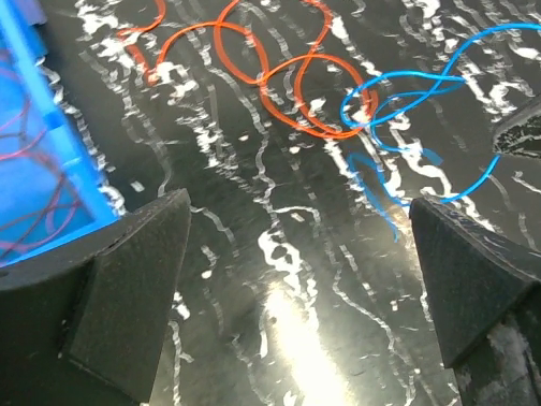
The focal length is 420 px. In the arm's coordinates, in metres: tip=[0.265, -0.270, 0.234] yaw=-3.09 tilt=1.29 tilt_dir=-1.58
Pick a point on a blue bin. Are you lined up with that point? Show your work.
Blue bin: pixel (33, 197)
Spot straight below the gripper: (248, 280)
Offset right in the picture ≈ -0.176 m
Offset up in the picture ≈ 0.056 m
Picture right, in the arm's axes = (cos(yaw), sin(yaw)) = (cos(-3.09), sin(-3.09)) = (-0.999, -0.052)
Picture up, in the arm's axes = (-sin(yaw), cos(yaw)) = (0.052, -0.999)
Move = offset right × picture right + offset up × picture up = -0.176 × (-0.999, -0.052) + 0.056 × (0.052, -0.999) = (0.179, -0.047) m
New position = tip + move = (0.265, -0.270) + (0.179, -0.047) = (0.444, -0.317) m
Distance to move = √(0.179² + (-0.047)²) = 0.185 m
Lined up (within 0.02 m)? 0.185 ≥ 0.02, so no
